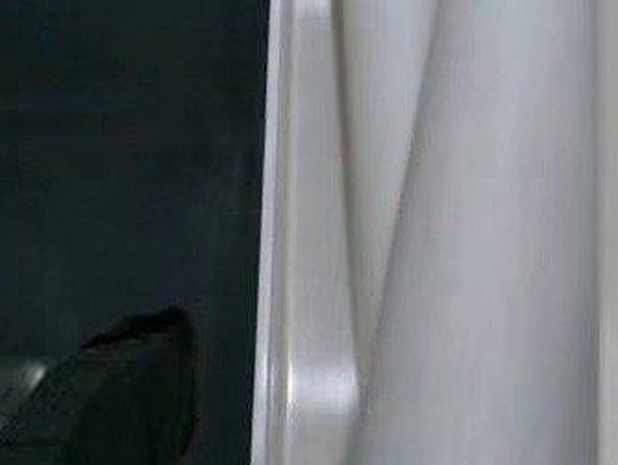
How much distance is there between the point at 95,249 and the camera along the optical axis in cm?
20.0

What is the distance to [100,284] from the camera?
195 mm

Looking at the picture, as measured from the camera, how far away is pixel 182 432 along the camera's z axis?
0.332 feet

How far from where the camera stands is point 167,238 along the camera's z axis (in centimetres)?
20.1

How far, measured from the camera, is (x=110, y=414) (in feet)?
0.255

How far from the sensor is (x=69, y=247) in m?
0.201

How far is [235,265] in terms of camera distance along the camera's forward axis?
0.643 ft

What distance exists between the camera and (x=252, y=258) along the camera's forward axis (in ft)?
0.646
